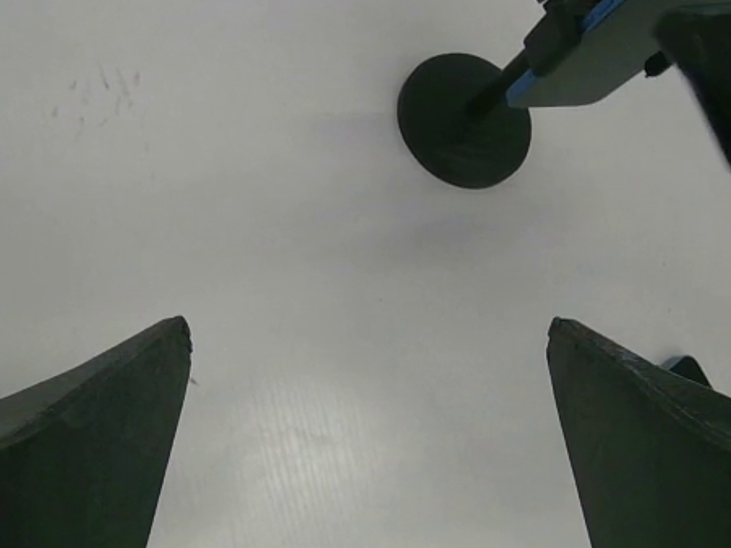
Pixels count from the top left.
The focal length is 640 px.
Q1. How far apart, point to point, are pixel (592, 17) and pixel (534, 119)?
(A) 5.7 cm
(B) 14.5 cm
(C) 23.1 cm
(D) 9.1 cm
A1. C

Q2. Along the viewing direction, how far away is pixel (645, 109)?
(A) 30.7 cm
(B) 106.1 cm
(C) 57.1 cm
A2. C

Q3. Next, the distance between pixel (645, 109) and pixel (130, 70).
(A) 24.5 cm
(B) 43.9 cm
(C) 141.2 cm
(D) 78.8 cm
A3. B

